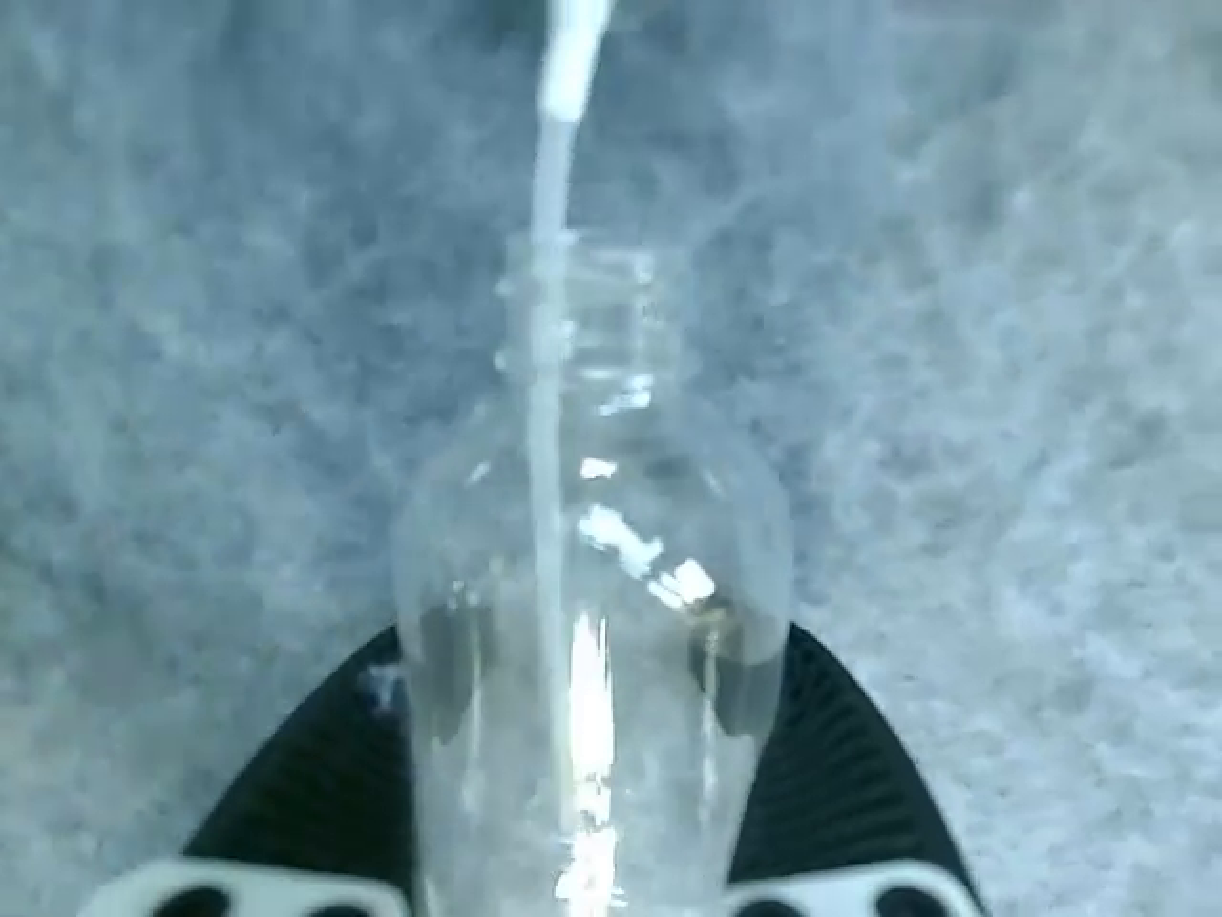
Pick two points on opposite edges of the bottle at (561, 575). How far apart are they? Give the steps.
True span ≈ 5.1 cm
Opposite edges: (396, 575), (791, 575)
Span in pixels = 791 - 396 = 395 px
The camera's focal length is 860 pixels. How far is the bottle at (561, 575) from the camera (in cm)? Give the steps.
Distance from the camera = focal length · true span / span in pixels = 860 · 5.1 / 395 = 11.1 cm
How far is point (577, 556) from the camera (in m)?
0.10
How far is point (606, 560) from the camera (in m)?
0.10
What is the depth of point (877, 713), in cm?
9.5
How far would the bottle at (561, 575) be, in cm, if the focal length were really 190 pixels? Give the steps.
Distance from the camera = focal length · true span / span in pixels = 190 · 5.1 / 395 = 2.5 cm
